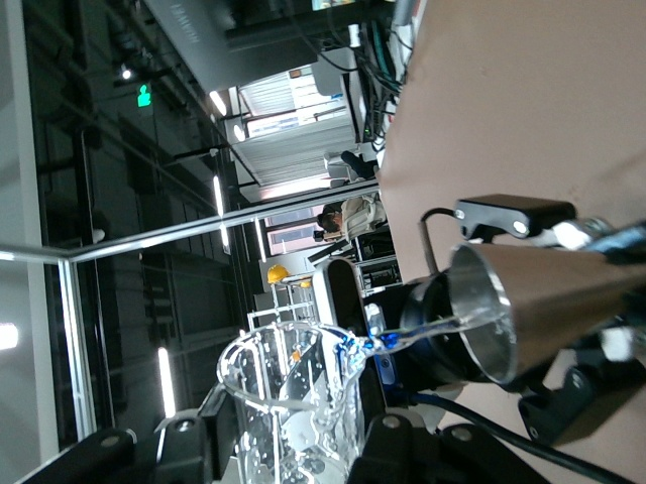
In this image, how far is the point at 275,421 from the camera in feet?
0.434

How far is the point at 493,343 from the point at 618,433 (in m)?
0.273

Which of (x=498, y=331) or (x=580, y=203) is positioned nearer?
(x=498, y=331)

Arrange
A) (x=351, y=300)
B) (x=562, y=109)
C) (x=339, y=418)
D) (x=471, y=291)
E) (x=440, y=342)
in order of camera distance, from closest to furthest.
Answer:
(x=339, y=418) < (x=471, y=291) < (x=440, y=342) < (x=351, y=300) < (x=562, y=109)

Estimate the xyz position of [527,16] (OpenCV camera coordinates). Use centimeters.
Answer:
(16.6, -18.7, 31.9)

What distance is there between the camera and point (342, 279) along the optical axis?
0.261m

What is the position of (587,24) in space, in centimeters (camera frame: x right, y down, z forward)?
(17.5, -14.6, 25.8)

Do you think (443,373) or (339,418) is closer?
(339,418)

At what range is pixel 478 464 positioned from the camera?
94 millimetres

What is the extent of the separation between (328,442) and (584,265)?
0.365ft

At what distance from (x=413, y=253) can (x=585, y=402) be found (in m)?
0.879

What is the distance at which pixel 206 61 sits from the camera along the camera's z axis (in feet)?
2.980

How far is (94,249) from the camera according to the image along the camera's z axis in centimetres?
133.9

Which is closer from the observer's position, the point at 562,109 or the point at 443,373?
the point at 443,373

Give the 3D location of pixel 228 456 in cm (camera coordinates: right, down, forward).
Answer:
(-3.3, 7.2, 13.0)

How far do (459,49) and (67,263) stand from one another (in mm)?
1405

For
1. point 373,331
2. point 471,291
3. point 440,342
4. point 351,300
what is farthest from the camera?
point 373,331

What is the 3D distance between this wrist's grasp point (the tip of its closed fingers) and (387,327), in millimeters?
127

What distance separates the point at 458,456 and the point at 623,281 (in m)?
0.092

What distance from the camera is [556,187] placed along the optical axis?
0.332 meters

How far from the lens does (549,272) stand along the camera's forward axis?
136 millimetres

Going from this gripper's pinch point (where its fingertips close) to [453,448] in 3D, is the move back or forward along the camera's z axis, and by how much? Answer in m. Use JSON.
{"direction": "back", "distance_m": 0.062}

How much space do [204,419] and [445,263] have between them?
66.4cm

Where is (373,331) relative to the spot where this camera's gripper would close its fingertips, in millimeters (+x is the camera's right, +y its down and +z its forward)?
(46, 3, 116)

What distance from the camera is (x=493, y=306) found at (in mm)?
146

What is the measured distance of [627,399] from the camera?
161 mm

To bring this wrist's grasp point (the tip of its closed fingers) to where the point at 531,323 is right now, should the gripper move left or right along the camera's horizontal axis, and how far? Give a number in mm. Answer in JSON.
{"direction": "right", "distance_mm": 78}
